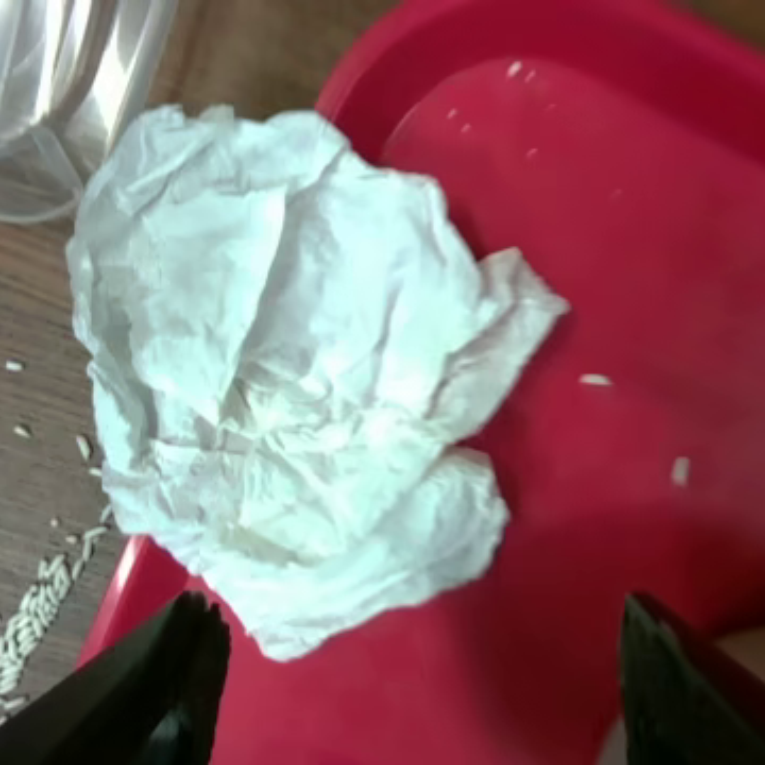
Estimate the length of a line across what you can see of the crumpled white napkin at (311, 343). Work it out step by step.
Actual size ≈ 9.7 cm
Endpoints: (151, 537), (440, 189)
Apparent size = √((440 - 151)² + (537 - 189)²) = 452 px
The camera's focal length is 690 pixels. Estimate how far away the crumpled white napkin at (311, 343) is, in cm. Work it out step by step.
Distance = focal length × actual size / apparent size = 690 × 9.7 / 452 = 14.8 cm
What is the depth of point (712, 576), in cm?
17.6
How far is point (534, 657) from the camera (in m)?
0.182
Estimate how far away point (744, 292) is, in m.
0.160
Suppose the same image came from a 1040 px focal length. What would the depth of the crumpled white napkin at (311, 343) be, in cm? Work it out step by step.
Distance = focal length × actual size / apparent size = 1040 × 9.7 / 452 = 22.3 cm
